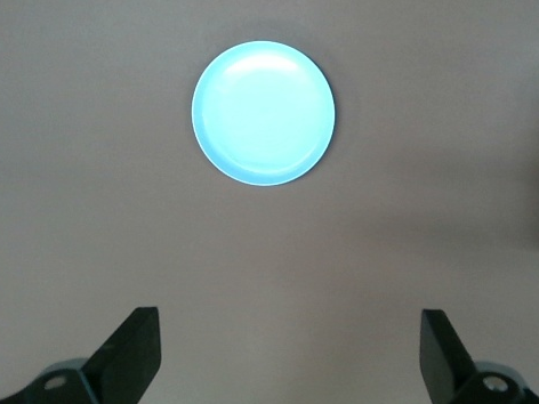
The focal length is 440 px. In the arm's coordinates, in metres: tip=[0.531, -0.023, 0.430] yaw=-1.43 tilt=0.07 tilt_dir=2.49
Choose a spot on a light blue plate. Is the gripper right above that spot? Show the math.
Light blue plate: pixel (262, 99)
Spot straight below the gripper: (325, 169)
Gap right in the image ≈ -0.081 m
Gap up in the image ≈ 0.094 m
Image right, in the arm's axes = (cos(yaw), sin(yaw)) = (cos(-1.43), sin(-1.43)) = (0.140, -0.990)
Image up, in the arm's axes = (-sin(yaw), cos(yaw)) = (0.990, 0.140)
Move = gap right · image right + gap up · image up = -0.081 · (0.140, -0.990) + 0.094 · (0.990, 0.140) = (0.082, 0.093) m
New position = tip + move = (0.531, -0.023) + (0.082, 0.093) = (0.613, 0.070) m
Distance to move = √(0.082² + 0.093²) = 0.124 m
Lined up (within 0.02 m)? 0.124 ≥ 0.02, so no
